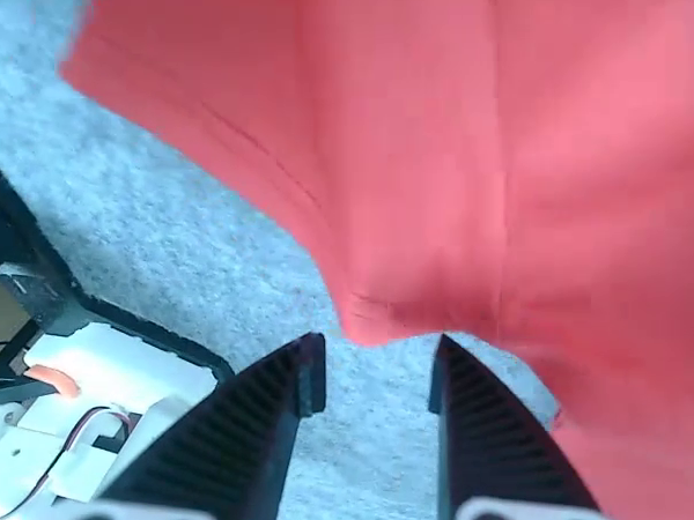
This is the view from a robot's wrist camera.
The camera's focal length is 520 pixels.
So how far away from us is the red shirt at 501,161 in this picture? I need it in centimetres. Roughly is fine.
11 centimetres
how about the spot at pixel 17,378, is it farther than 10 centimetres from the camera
yes
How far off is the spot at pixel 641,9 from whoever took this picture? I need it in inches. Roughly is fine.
4 inches
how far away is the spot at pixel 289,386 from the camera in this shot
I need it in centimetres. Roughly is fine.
11 centimetres
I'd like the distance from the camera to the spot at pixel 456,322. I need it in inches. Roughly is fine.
6 inches
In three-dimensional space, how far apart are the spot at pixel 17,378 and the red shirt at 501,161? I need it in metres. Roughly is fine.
0.22 metres
